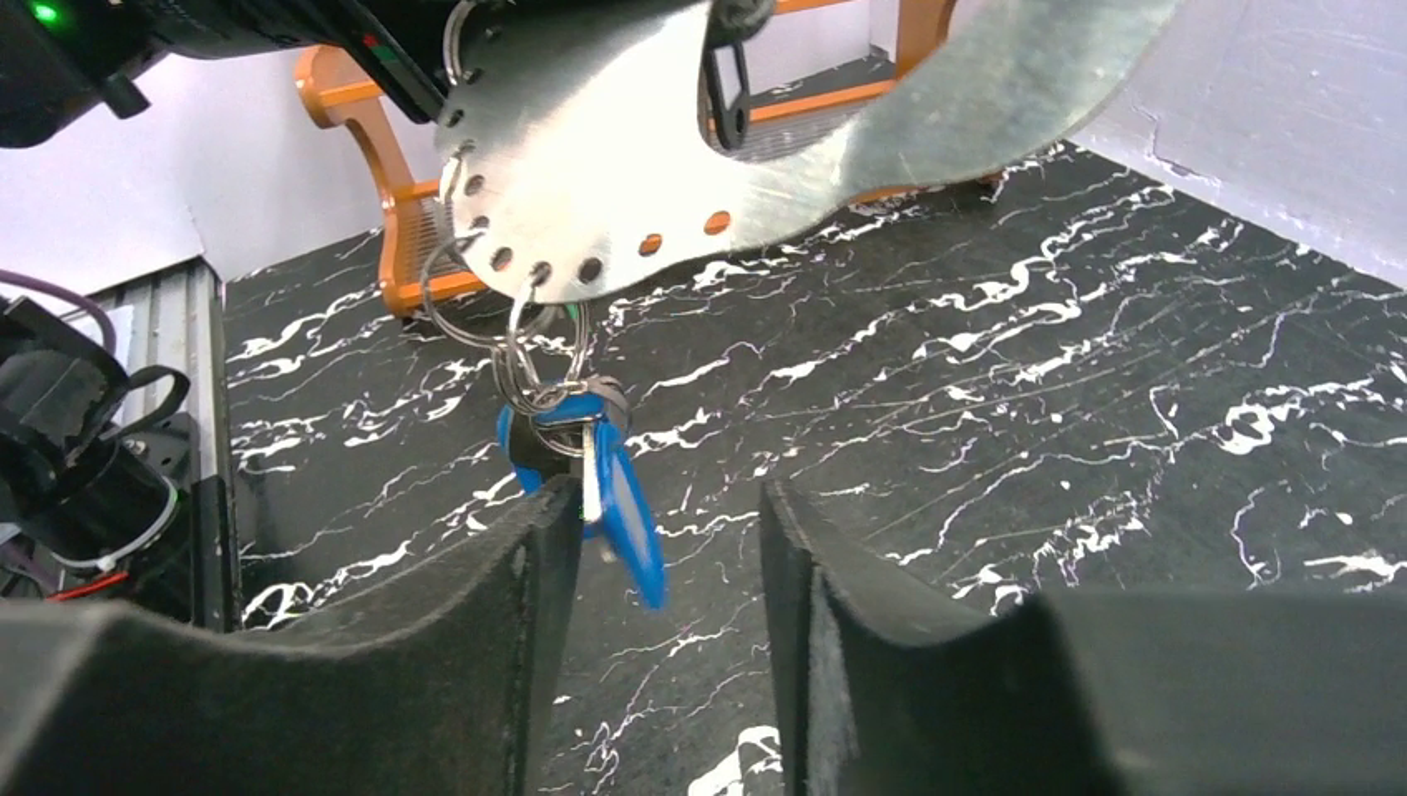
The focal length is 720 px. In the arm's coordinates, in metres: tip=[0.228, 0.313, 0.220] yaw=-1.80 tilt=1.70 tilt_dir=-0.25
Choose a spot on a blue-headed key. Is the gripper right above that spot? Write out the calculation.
Blue-headed key: at (618, 498)
Spot straight below the gripper: (666, 490)
Offset right in the picture ≈ -0.006 m
Offset up in the picture ≈ -0.014 m
Picture right, in the arm's axes = (cos(yaw), sin(yaw)) = (cos(-1.80), sin(-1.80)) = (-0.227, -0.974)
Picture up, in the arm's axes = (-sin(yaw), cos(yaw)) = (0.974, -0.227)
Move = offset right × picture right + offset up × picture up = -0.006 × (-0.227, -0.974) + (-0.014) × (0.974, -0.227) = (-0.012, 0.009) m
Target = tip + move = (0.228, 0.313) + (-0.012, 0.009) = (0.216, 0.322) m
Distance to move = √((-0.012)² + 0.009²) = 0.015 m
Lined up (within 0.02 m)? 0.015 < 0.02, so yes
